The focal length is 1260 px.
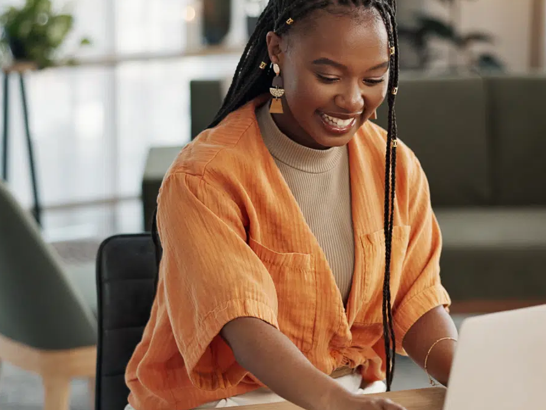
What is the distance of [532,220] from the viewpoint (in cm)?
336

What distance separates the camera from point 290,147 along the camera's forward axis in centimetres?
151

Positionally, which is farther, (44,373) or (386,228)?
(44,373)

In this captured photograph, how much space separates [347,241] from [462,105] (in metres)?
2.11

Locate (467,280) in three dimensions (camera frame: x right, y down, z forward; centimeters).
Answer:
(49, 19, 314)

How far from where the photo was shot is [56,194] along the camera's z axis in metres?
5.44

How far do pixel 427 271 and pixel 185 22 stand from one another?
157 inches

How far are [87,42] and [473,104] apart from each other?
1.54 m

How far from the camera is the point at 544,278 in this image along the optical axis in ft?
10.4

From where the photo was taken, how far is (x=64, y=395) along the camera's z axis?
2.52m

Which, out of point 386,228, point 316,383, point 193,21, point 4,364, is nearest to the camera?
point 316,383

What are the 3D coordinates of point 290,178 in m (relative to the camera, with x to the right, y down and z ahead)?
(0.02, -0.03, 1.51)

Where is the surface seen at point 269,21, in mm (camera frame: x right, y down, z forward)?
(-3, -216, 1498)

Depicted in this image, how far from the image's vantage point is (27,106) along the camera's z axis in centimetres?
493

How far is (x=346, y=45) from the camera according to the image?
139 cm

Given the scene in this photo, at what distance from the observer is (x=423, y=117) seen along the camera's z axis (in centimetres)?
352

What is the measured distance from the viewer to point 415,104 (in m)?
3.52

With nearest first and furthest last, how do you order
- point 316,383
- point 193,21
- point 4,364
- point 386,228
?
point 316,383 → point 386,228 → point 4,364 → point 193,21

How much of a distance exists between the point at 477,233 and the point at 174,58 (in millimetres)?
2363

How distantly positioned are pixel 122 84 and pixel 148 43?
0.22 m

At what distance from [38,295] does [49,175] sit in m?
3.03

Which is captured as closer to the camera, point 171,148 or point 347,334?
point 347,334

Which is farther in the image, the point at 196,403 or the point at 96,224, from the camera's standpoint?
the point at 96,224
